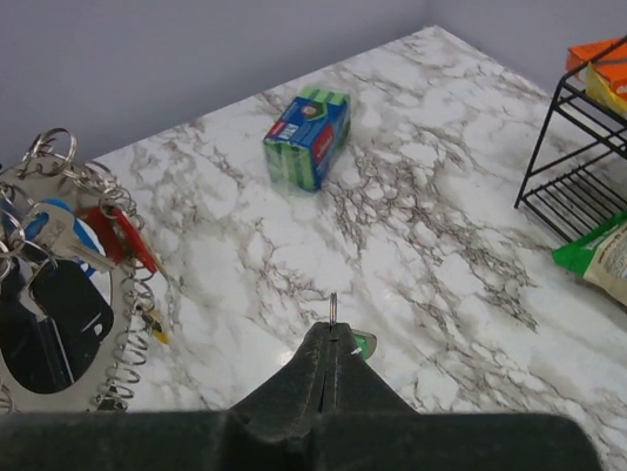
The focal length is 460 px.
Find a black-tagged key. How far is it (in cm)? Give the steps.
Pixel: (61, 288)
Edges: (43, 267), (100, 342)
Span in the image = √((100 - 43)² + (342 - 267)²) = 94 px
True span ≈ 4.2 cm
Distance from the camera = focal length × true span / span in the image = 460 × 4.2 / 94 = 20.6 cm
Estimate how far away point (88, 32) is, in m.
0.582
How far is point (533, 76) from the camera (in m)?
0.726
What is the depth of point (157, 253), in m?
0.545
